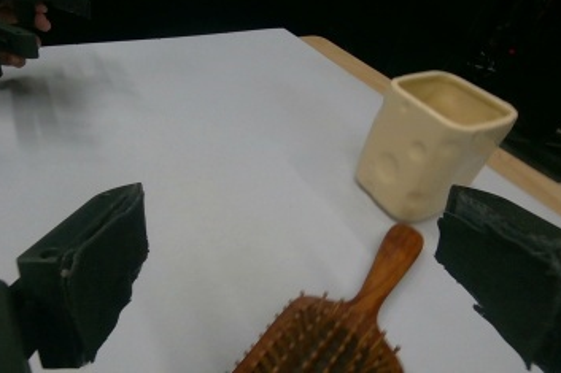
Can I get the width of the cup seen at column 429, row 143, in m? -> 0.10 meters.
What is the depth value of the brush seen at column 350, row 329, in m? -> 0.22 meters.
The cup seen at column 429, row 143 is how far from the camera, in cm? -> 26 centimeters.
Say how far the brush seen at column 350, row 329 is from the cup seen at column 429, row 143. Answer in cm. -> 15 centimeters.
